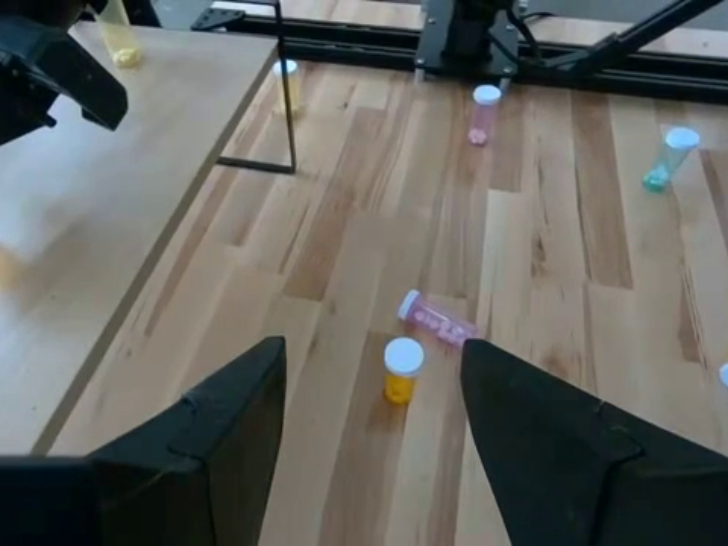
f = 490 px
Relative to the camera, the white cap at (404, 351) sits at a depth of 339 millimeters.
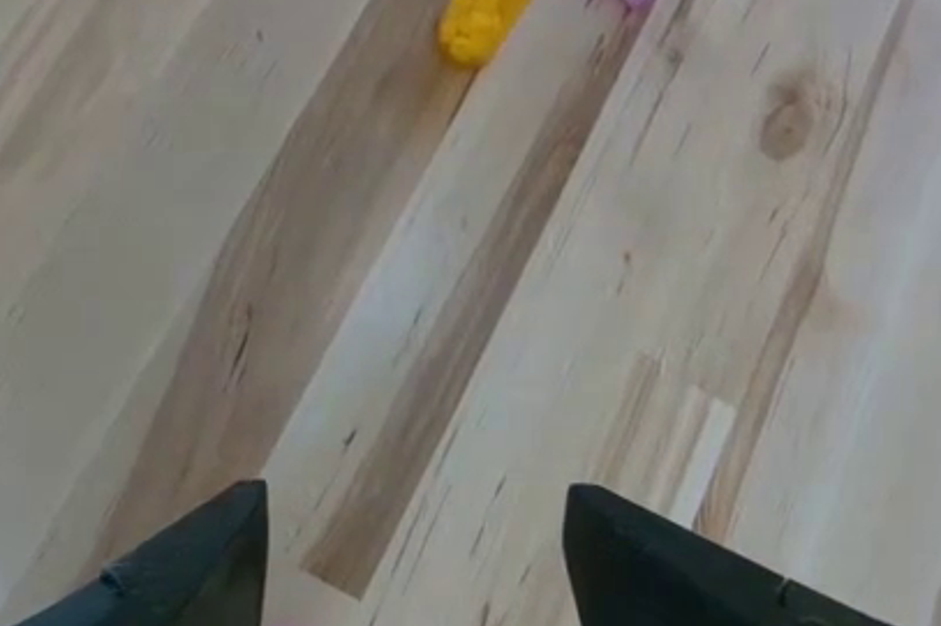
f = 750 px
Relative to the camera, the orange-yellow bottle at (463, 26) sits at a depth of 247 millimeters.
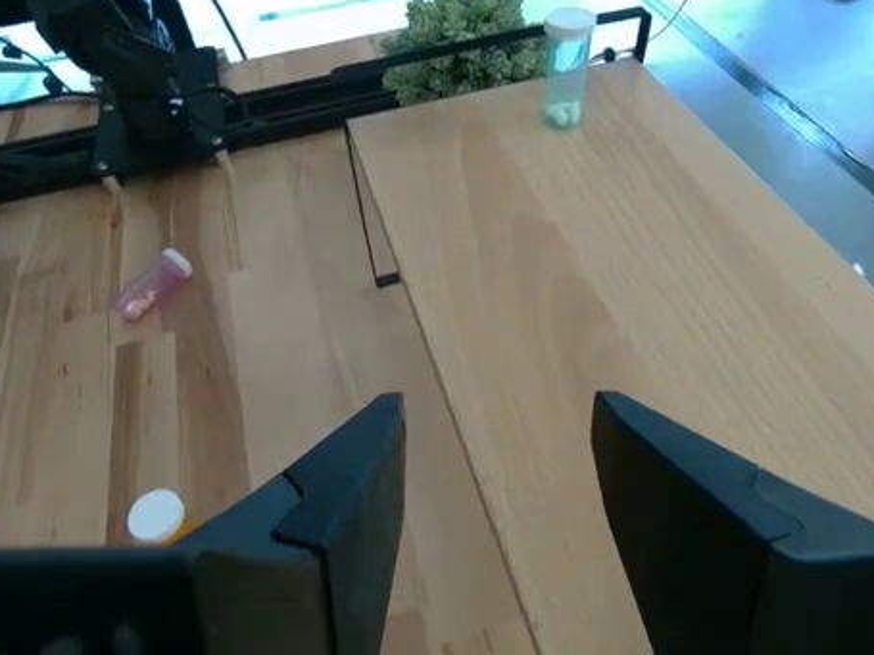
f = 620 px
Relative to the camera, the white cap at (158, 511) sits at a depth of 315 millimeters.
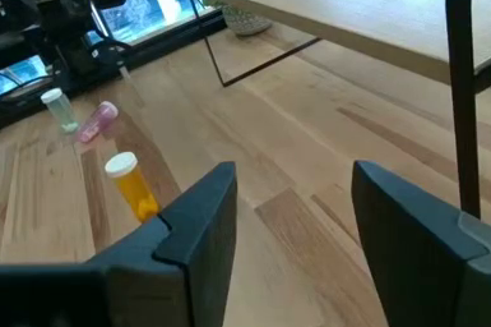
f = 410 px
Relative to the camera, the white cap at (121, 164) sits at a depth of 346 millimeters.
